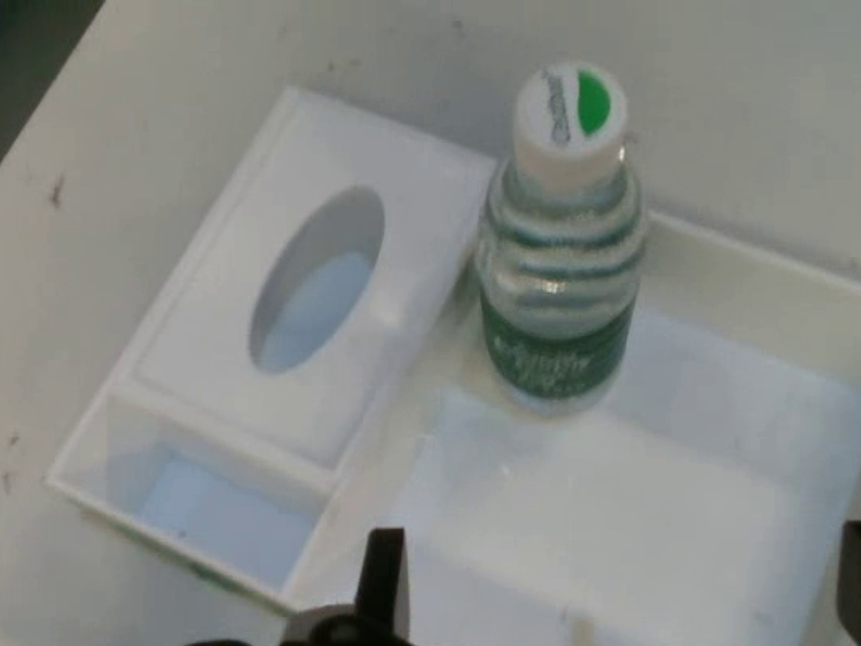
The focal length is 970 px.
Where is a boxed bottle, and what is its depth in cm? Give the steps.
Pixel: (559, 241)
Opposite edges: (481, 218), (644, 245)
Span in pixels = √((644 - 481)² + (245 - 218)²) = 165 px
True span ≈ 5.5 cm
Depth = focal length × true span / span in pixels = 970 × 5.5 / 165 = 32.3 cm
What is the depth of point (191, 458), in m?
0.421
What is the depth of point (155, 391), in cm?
37.9
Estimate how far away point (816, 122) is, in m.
0.486
